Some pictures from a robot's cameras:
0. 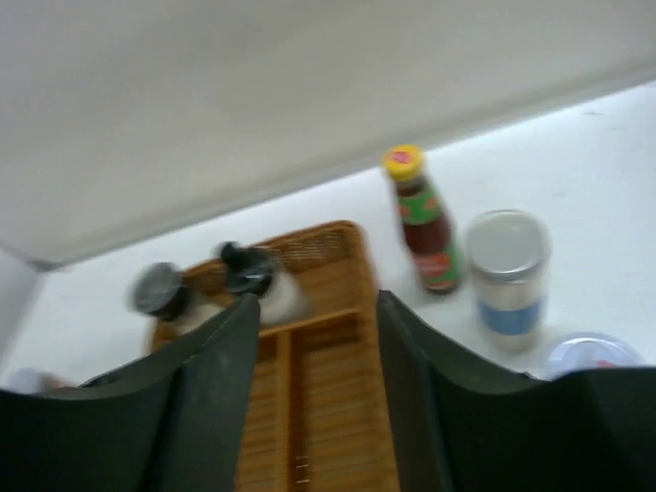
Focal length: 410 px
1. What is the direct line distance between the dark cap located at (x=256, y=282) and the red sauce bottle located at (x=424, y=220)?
Approximately 7 inches.
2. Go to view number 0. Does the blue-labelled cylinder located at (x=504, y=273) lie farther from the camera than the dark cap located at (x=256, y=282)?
no
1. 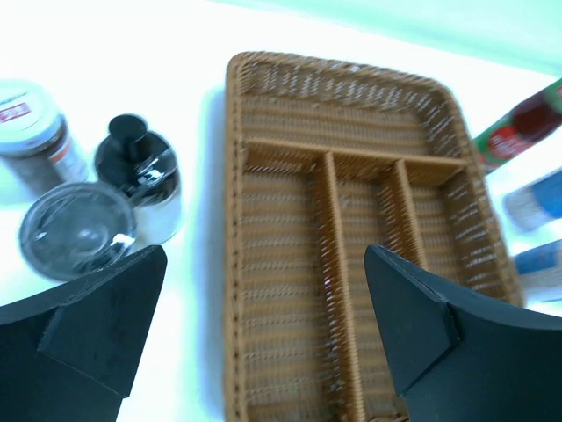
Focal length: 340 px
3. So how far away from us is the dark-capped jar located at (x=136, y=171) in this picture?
9 inches from the camera.
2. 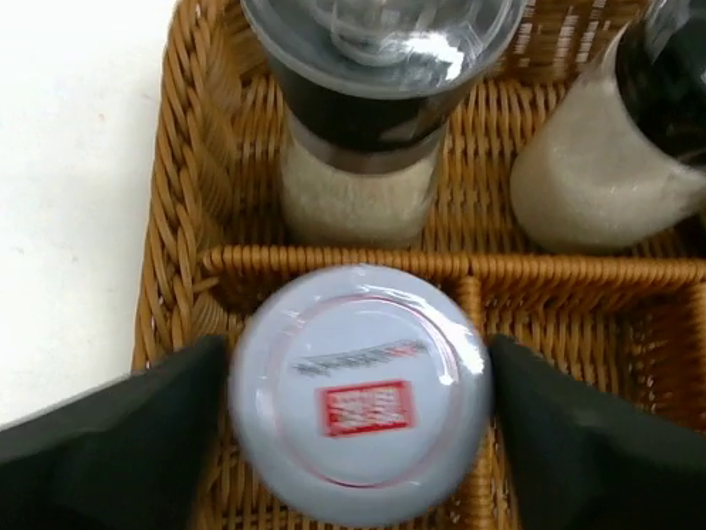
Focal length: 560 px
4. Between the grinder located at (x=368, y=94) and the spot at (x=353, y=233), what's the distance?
Just about 3 inches.
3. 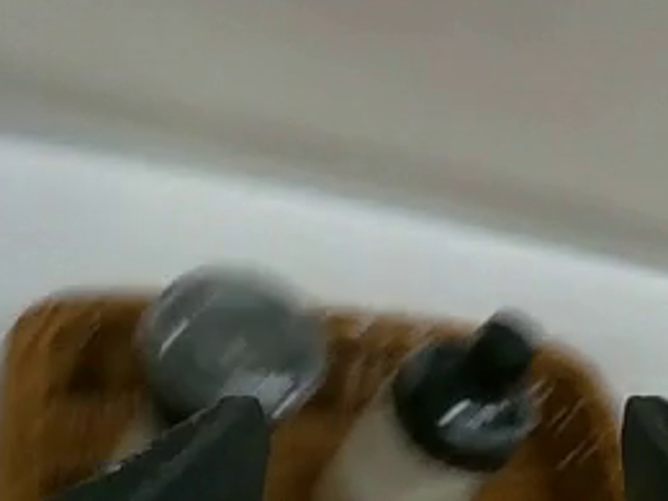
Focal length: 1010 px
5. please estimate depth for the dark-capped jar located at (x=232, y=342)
14 inches, roughly.
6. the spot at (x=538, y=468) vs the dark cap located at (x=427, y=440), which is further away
I think the spot at (x=538, y=468).
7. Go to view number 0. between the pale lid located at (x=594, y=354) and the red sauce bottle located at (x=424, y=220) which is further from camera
That would be the red sauce bottle.
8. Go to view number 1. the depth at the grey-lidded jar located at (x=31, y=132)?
Looks like 10 inches.
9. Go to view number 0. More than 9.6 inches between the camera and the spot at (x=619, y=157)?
yes
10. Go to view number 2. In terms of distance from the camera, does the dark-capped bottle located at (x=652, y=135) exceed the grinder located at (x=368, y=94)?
yes
